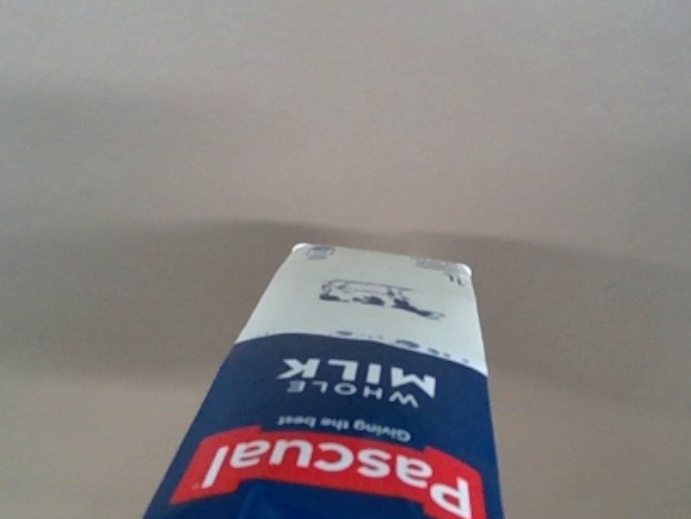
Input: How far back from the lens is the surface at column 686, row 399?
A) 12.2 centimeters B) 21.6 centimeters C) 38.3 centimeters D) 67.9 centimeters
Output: C
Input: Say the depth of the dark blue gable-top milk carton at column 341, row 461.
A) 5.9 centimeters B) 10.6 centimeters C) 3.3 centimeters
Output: B
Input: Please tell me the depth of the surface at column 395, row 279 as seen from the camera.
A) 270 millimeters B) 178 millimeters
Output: B
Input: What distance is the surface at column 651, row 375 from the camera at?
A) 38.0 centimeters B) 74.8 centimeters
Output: A
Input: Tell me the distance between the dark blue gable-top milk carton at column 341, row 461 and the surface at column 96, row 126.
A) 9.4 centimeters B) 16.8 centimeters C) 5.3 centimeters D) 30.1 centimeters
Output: D
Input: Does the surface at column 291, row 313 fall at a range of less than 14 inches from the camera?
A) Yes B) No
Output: A
